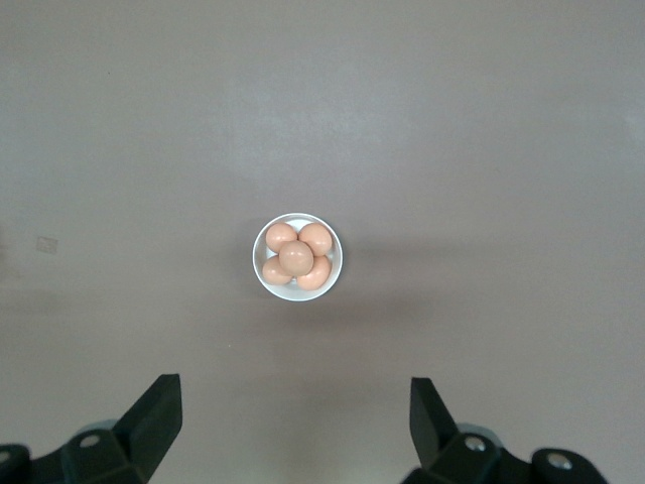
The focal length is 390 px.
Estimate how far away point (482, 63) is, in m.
0.523
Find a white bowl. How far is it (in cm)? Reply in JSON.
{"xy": [289, 291], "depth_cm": 53.4}
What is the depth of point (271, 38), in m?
0.519
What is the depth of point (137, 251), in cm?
56.6
